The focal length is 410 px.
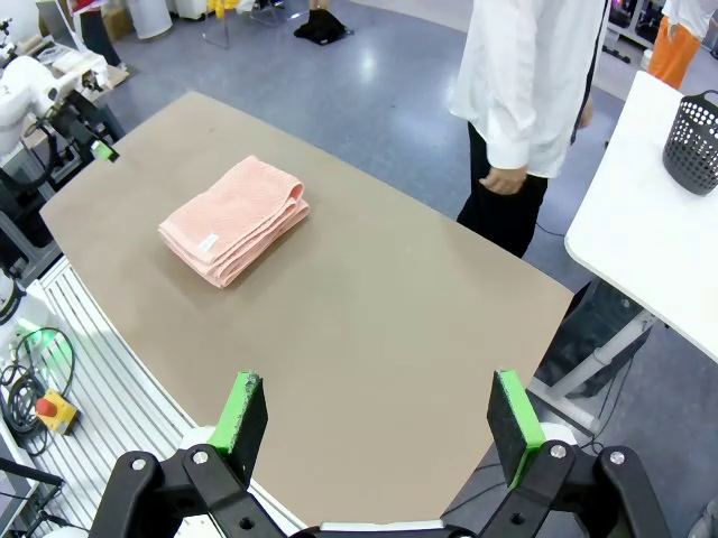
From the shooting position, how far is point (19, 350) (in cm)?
73.4

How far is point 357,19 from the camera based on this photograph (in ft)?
10.481

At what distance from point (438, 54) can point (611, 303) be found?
2520 millimetres

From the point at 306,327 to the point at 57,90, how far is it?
2.164 ft

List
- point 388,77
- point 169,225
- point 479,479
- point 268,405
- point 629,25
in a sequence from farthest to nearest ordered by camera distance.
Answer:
1. point 629,25
2. point 388,77
3. point 479,479
4. point 169,225
5. point 268,405

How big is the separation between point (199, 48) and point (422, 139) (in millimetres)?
2373

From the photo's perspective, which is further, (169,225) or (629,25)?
(629,25)

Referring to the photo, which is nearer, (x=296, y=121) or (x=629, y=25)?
(x=296, y=121)

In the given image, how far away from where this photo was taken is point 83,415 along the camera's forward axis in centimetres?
71.3

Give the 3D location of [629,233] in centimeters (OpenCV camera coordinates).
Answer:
(60.8, -9.2, 77.9)

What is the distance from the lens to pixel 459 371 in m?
0.626

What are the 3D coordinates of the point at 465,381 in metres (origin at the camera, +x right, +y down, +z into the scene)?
(0.163, 0.171, 0.615)

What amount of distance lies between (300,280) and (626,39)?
4.809 m

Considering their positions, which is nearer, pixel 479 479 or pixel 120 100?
pixel 479 479

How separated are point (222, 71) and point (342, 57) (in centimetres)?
95.1

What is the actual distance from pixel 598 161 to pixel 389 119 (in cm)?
133.4

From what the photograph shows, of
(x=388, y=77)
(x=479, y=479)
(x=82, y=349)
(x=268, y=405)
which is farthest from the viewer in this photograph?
(x=388, y=77)

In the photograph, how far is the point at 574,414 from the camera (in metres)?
1.364

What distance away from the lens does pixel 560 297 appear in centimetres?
69.0

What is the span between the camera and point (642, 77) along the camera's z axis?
1196mm

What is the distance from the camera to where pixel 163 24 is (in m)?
3.312

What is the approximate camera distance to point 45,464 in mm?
643

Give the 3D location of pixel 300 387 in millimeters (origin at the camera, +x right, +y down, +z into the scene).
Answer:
(-99, 179, 619)
